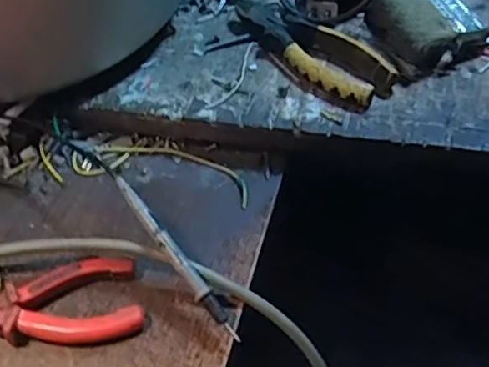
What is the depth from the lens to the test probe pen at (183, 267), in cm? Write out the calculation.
Edge pixels: (114, 181), (239, 339)
Real span parallel to the image plane ≈ 12.3 cm
Span in pixels = √((239 − 114)² + (339 − 181)²) = 201 px
Focal length ≈ 580 px
Depth = focal length × real span / span in pixels = 580 × 12.3 / 201 = 35.5 cm
